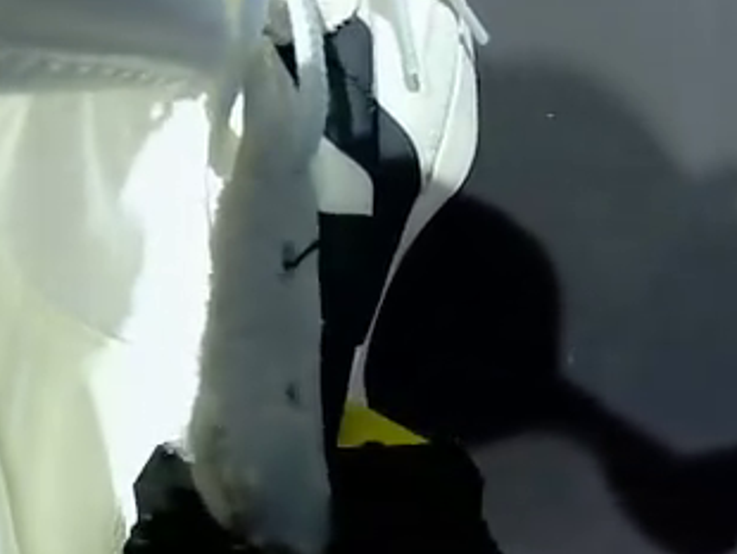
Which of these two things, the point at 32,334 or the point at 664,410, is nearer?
the point at 664,410

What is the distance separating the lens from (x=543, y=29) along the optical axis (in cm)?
14.1

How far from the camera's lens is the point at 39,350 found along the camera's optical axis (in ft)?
0.564

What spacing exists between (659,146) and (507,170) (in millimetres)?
54

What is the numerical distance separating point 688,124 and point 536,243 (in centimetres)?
6.9

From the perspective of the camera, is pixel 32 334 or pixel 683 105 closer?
pixel 683 105

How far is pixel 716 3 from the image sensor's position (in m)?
0.133

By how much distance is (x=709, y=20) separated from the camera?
0.438ft

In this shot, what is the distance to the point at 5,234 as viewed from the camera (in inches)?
6.39

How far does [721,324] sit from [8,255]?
26.6cm

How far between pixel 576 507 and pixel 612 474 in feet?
0.053

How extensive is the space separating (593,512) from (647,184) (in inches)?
4.33

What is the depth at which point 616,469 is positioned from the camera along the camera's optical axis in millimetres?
148

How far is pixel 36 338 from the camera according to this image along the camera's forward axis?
17.2cm

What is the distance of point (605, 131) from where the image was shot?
141mm

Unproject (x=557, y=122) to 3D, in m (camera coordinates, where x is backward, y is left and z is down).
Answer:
(-0.142, -0.059, -0.046)

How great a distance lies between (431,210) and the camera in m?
0.147

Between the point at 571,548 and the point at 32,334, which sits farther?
the point at 32,334

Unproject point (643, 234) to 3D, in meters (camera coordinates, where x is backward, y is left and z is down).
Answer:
(-0.142, -0.087, -0.011)

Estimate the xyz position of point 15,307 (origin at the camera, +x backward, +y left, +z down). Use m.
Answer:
(-0.170, 0.143, 0.017)

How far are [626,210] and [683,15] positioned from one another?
76mm
